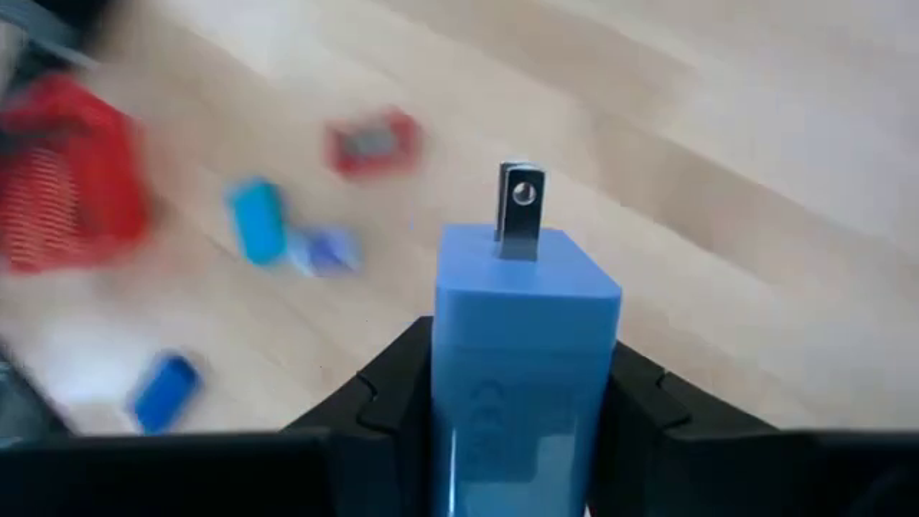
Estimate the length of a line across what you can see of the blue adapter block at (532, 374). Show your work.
Real size ≈ 2.7 cm
Edges: (433, 368), (606, 380)
Size in the image = √((606 − 433)² + (380 − 368)²) = 173 px
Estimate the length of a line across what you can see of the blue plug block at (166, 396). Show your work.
Real size ≈ 3.6 cm
Edges: (147, 383), (183, 408)
Size in the image = √((183 − 147)² + (408 − 383)²) = 44 px
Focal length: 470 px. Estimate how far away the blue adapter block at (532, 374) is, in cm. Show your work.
Distance from the camera = focal length × real size / size in the image = 470 × 2.7 / 173 = 7.3 cm
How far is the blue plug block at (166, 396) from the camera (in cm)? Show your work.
Distance from the camera = focal length × real size / size in the image = 470 × 3.6 / 44 = 38.5 cm
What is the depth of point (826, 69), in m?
0.263
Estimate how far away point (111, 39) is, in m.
0.466
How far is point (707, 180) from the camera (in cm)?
27.9
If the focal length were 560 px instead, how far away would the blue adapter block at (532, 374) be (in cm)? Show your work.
Distance from the camera = focal length × real size / size in the image = 560 × 2.7 / 173 = 8.7 cm
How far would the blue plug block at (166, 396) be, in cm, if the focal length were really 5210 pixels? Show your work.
Distance from the camera = focal length × real size / size in the image = 5210 × 3.6 / 44 = 426.3 cm
